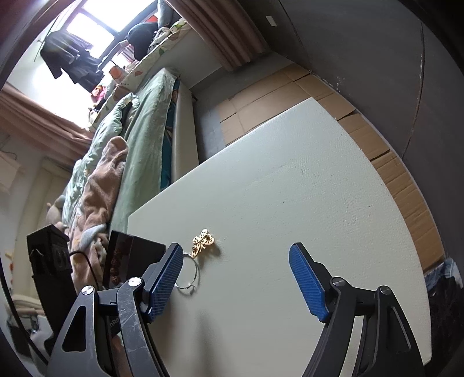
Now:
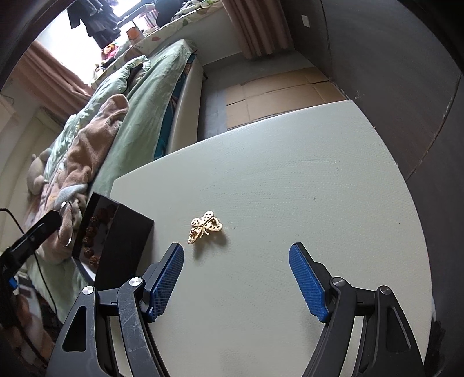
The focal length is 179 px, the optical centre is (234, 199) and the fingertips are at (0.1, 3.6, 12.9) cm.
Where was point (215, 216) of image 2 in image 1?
[209, 232]
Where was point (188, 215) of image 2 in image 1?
[190, 235]
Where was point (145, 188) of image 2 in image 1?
[154, 220]
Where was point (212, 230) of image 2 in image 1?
[207, 244]
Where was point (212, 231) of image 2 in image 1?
[207, 245]
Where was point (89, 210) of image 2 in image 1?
[111, 246]
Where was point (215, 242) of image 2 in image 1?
[212, 254]
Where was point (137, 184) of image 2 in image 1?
[148, 217]
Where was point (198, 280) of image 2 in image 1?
[203, 287]
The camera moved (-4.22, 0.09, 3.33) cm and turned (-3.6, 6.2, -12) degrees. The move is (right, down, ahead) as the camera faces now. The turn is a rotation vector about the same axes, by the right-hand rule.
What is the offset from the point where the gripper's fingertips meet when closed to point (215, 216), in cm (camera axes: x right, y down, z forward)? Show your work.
Match in image 1: (209, 232)
Lens distortion: small
With the camera's turn undone = (209, 232) rotated by (3.6, -6.2, 12) degrees = (184, 213)
Parallax in x = 184 - 215 = -31 px
Pixels from centre = 184 - 234 = -50 px
Depth = (focal length * move right - pixels from centre * move ahead) / parallax = (179 * (-4.22) - (-50) * 3.33) / (-31) = (-755.38 - (-166.5)) / (-31) = -588.88 / (-31) = 19.0 cm
Right of the camera = (x - centre x) * depth / focal length = (215 - 234) * 19.0 / 179 = -2.0 cm
Down from the camera = (y - centre y) * depth / focal length = (216 - 199) * 19.0 / 179 = 1.8 cm
From the fingertips = (right, down, depth) - fingertips = (-2.0, 1.8, 19.0) - (0.1, 3.6, 12.9) = (-2.1, -1.8, 6.1) cm
Would the fingertips close on that exact spot? no
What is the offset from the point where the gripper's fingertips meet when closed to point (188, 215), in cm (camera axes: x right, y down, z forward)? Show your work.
Match in image 1: (190, 235)
Lens distortion: too large to triangulate
Estimated depth ≈ 20.1 cm
Right of the camera = (x - centre x) * depth / focal length = (188 - 234) * 20.1 / 179 = -5.2 cm
Down from the camera = (y - centre y) * depth / focal length = (215 - 199) * 20.1 / 179 = 1.8 cm
From the fingertips = (right, down, depth) - fingertips = (-5.2, 1.8, 20.1) - (0.1, 3.6, 12.9) = (-5.3, -1.8, 7.2) cm
Would the fingertips close on that exact spot? no
